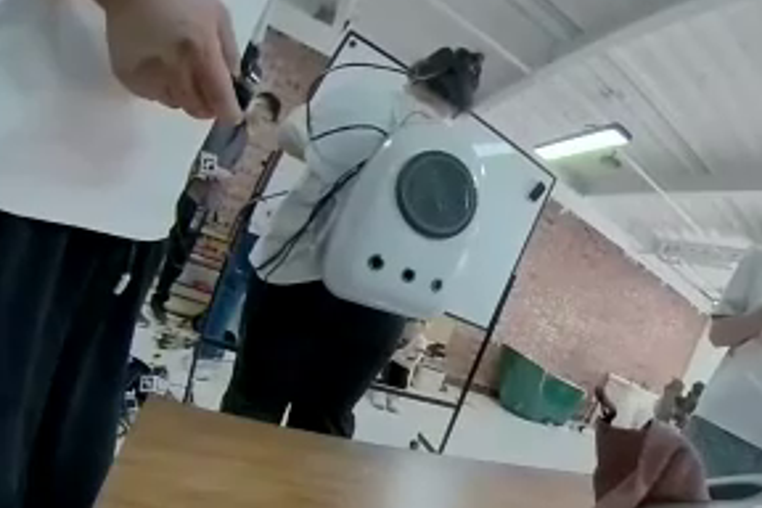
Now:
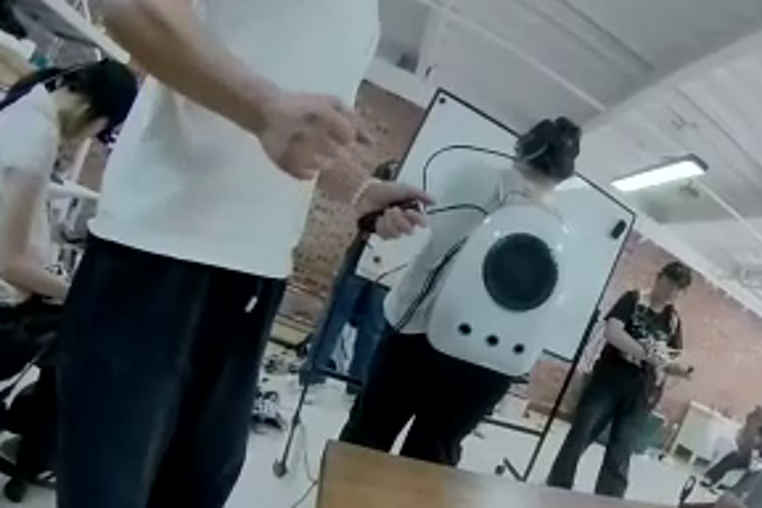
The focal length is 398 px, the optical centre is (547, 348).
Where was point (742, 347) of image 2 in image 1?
[659, 321]
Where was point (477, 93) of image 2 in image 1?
[394, 43]
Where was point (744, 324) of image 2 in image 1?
[662, 298]
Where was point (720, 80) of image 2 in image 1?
[650, 48]
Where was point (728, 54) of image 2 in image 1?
[661, 20]
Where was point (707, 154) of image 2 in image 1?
[632, 125]
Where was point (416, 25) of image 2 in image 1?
out of view
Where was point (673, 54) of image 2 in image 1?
[604, 18]
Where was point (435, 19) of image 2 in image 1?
out of view
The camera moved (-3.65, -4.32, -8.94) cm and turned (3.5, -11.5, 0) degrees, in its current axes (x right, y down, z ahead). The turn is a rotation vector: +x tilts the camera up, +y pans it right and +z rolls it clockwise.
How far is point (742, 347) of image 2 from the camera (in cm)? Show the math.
In image 1: (659, 321)
Lens distortion: too large to triangulate
Depth ~ 536.0 cm
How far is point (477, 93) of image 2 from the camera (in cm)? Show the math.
In image 1: (394, 43)
Lens distortion: too large to triangulate
Depth ~ 362.6 cm
